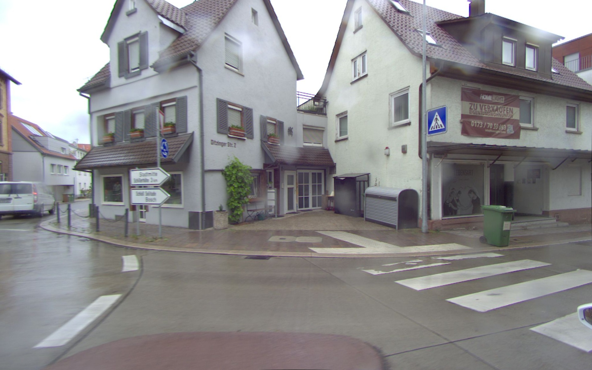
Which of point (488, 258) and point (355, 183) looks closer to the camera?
point (488, 258)

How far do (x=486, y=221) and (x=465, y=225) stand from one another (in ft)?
8.55

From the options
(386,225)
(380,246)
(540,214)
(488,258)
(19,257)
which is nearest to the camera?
(380,246)

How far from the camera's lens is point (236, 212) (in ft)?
37.1

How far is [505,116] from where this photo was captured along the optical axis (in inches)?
482

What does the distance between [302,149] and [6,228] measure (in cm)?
1452

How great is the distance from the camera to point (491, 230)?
844cm

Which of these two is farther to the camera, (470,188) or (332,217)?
(332,217)

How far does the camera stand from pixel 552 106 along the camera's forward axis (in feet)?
44.3

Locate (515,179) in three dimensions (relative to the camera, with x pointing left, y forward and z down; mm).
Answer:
(-10177, 14251, -345)

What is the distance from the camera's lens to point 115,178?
1300cm

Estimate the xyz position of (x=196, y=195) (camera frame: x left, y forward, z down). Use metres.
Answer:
(3.47, 10.32, 0.25)

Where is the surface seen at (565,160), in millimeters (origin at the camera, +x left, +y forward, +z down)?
(-12135, 13810, -1182)

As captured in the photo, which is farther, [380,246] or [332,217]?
[332,217]

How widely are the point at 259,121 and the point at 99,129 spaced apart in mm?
7017

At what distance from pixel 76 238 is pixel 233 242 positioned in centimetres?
483

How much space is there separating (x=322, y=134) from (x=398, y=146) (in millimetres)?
5917

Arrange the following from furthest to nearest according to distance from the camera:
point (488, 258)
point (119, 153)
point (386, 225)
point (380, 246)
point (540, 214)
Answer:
point (540, 214) → point (119, 153) → point (386, 225) → point (488, 258) → point (380, 246)

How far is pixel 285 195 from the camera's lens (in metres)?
14.9

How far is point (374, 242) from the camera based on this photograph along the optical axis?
8420 mm

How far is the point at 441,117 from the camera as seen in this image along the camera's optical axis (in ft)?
30.7

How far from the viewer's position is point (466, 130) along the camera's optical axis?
36.7 feet

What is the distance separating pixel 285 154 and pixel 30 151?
39.1 meters
